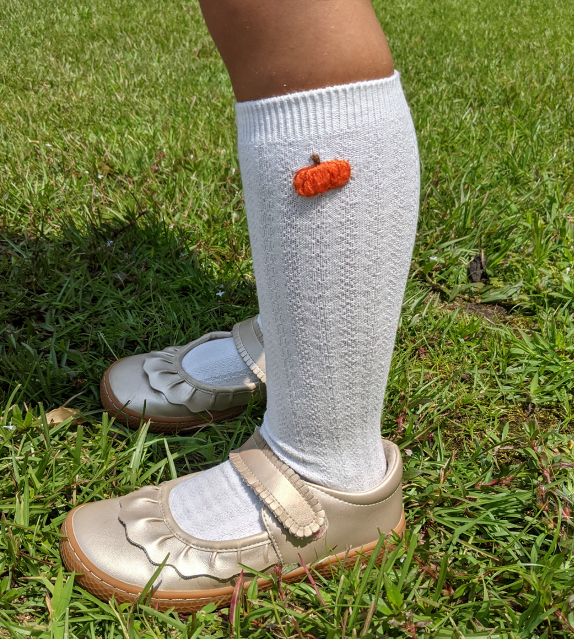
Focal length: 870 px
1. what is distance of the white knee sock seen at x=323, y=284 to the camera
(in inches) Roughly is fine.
17 in.
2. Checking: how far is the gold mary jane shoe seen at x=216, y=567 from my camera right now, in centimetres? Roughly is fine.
48 cm.
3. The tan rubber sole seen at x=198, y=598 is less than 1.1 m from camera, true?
Yep.
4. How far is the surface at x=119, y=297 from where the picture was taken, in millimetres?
717 mm.
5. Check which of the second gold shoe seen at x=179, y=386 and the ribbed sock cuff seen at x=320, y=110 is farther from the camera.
The second gold shoe.
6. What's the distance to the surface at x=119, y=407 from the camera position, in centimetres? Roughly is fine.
59 cm.
